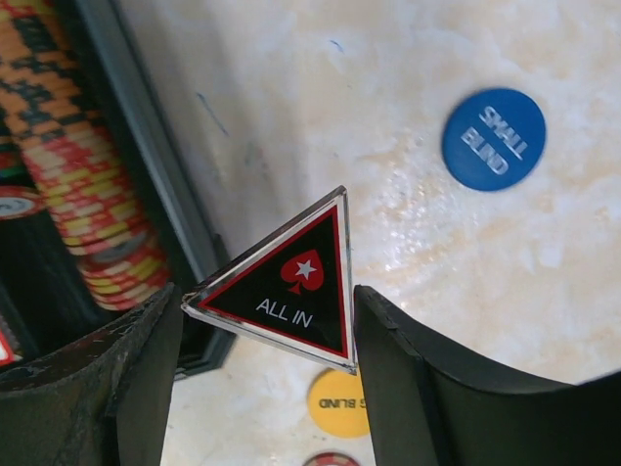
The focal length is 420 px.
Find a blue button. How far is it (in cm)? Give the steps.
Pixel: (493, 139)
Opposite edges: (442, 139), (545, 139)
Span in the image = 545 − 442 = 103 px
True span ≈ 4.9 cm
Depth = focal length × true span / span in the image = 420 × 4.9 / 103 = 20.0 cm
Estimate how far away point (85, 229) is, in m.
0.170
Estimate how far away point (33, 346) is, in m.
0.209
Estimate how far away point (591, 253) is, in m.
0.218
